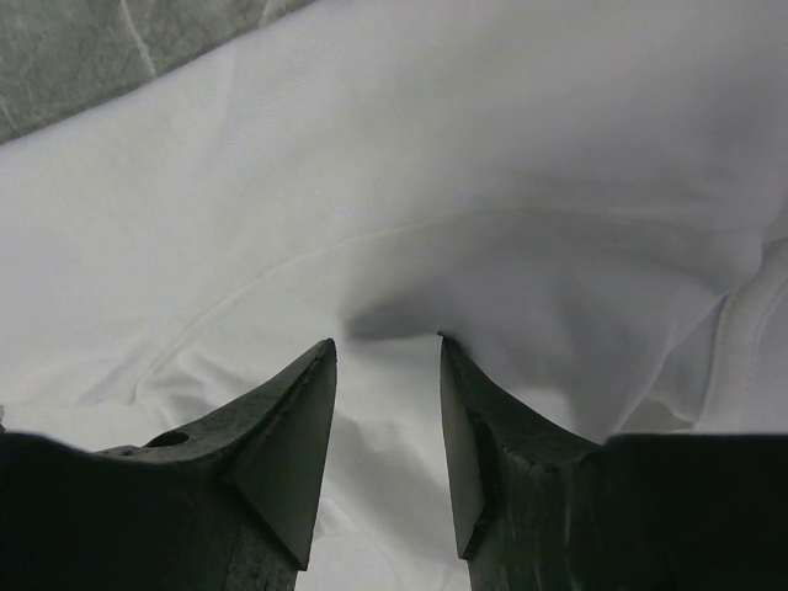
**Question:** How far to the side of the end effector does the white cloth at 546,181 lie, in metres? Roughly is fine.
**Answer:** About 0.04 metres right, I think.

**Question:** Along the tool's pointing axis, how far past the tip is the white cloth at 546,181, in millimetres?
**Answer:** The white cloth at 546,181 is 12 millimetres ahead.

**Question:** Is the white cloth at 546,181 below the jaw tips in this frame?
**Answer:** No.

